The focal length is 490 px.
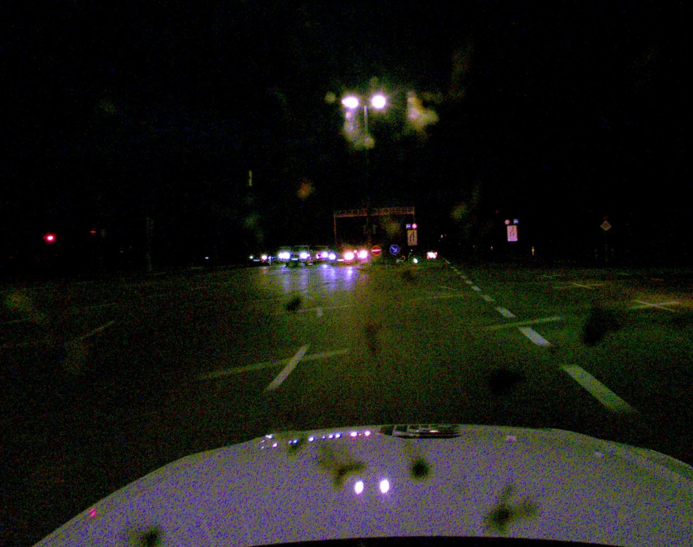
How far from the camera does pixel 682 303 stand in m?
11.0

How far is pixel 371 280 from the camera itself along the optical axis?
71.8 feet

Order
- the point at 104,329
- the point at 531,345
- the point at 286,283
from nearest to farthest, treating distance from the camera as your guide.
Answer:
the point at 531,345 < the point at 104,329 < the point at 286,283

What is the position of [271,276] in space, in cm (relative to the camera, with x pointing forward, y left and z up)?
(2712, 388, -10)

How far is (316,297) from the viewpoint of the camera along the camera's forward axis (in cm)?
1506

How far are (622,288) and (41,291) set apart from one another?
2123 centimetres

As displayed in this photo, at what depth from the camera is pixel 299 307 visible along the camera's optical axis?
42.4ft

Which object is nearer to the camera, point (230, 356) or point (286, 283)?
point (230, 356)

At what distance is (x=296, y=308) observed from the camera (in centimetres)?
1257

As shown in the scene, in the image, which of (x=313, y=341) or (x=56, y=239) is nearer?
(x=313, y=341)

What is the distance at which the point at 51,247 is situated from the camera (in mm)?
47134

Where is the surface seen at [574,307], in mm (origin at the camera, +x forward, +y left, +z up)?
(10963, -5346, -812)

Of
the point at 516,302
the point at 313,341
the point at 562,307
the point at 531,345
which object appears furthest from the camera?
the point at 516,302

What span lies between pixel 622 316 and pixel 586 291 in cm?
519

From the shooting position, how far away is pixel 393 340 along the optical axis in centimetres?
789

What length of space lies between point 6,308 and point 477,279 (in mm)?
15759

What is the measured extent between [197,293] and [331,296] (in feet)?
17.9

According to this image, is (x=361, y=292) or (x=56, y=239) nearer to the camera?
(x=361, y=292)

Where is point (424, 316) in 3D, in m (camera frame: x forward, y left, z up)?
(10.51, -1.72, -0.90)

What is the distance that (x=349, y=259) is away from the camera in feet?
132

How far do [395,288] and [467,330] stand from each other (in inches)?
347

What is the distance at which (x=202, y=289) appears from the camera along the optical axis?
19605 mm

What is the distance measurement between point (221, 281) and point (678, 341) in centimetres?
2012
